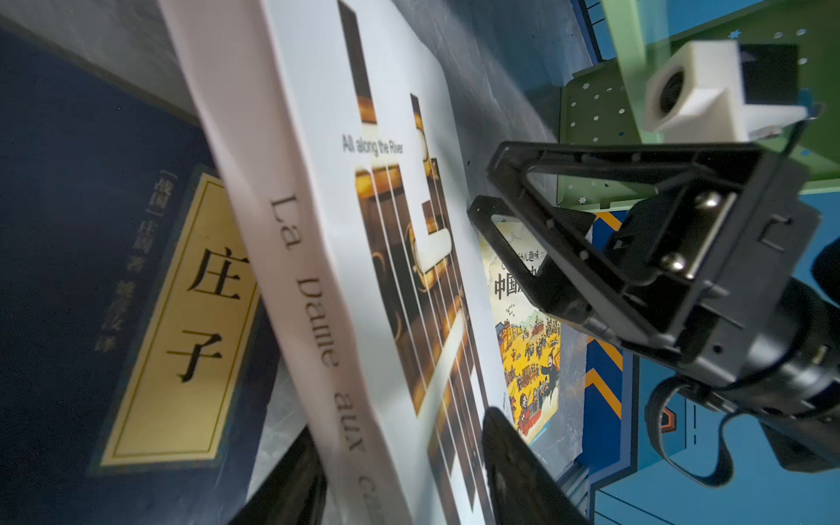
how should u move the fingers to reach the navy yellow-labelled book located at (x=90, y=227) (side, height, depth)
Reply in plain English.
Answer: My fingers reach the navy yellow-labelled book located at (x=90, y=227) once I move 3.8 inches left, 2.2 inches up and 0.8 inches forward.
Tell me the distance from the camera to the yellow picture book located at (x=527, y=345). Reply in plain English.
Answer: The estimated depth of the yellow picture book located at (x=527, y=345) from the camera is 13.0 inches.
Relative to where the hand is now, is the yellow picture book located at (x=527, y=345) left or right? Reply in plain English.
Answer: For alignment with the yellow picture book located at (x=527, y=345), the direction of travel is right.
